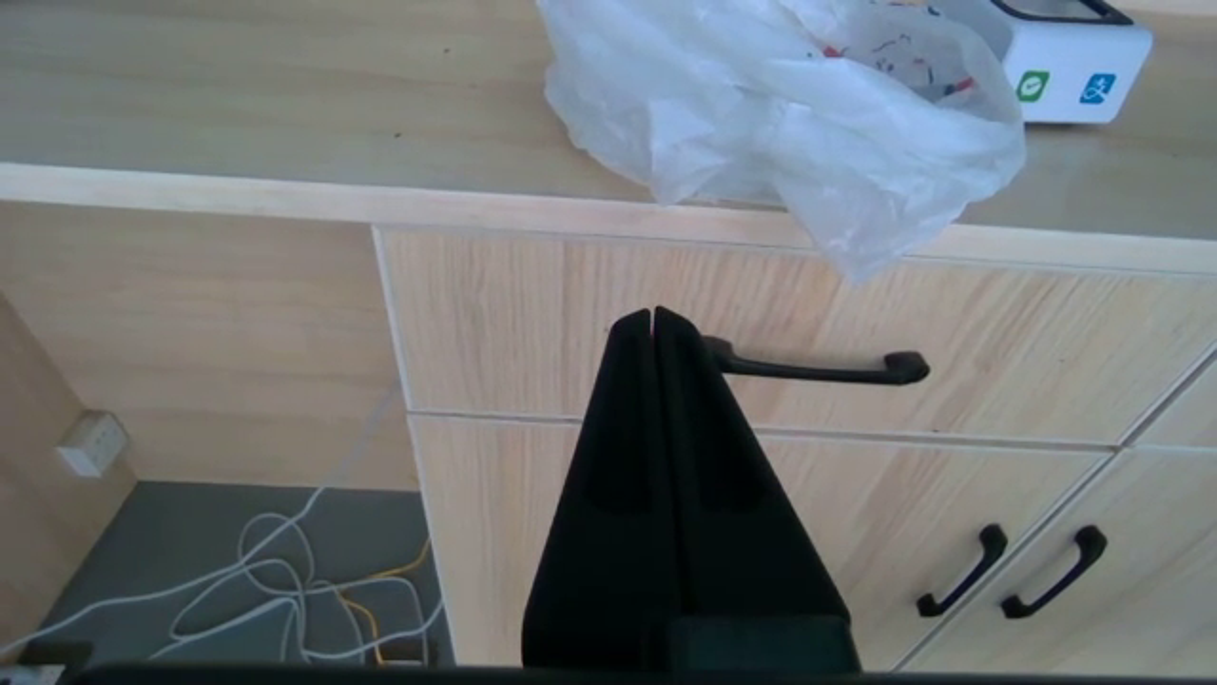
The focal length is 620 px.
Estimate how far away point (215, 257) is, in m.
0.81
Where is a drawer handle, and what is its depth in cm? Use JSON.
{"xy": [932, 607], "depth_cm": 50.4}
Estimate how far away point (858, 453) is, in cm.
38.5
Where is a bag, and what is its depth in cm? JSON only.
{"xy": [826, 107], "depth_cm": 19.4}
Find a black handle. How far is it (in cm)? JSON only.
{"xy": [1092, 541], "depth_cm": 45.1}
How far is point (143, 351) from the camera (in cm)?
92.0
